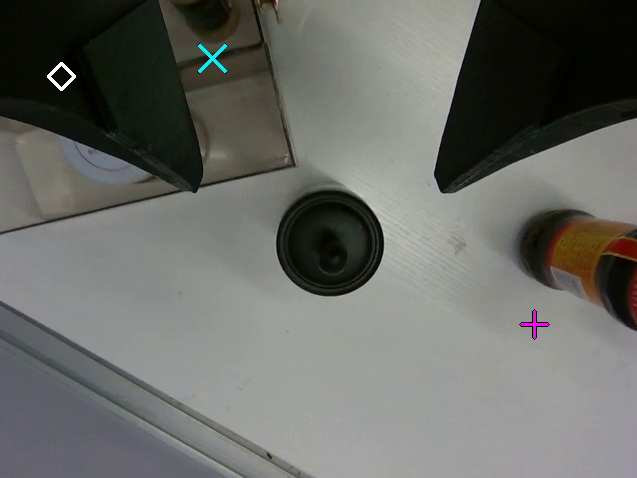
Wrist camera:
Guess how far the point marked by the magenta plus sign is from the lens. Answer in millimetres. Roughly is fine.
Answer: 345mm
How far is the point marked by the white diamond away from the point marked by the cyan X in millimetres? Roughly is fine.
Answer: 269mm
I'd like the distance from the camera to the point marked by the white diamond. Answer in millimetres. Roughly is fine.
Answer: 65mm
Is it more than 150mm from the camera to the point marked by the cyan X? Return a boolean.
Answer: true
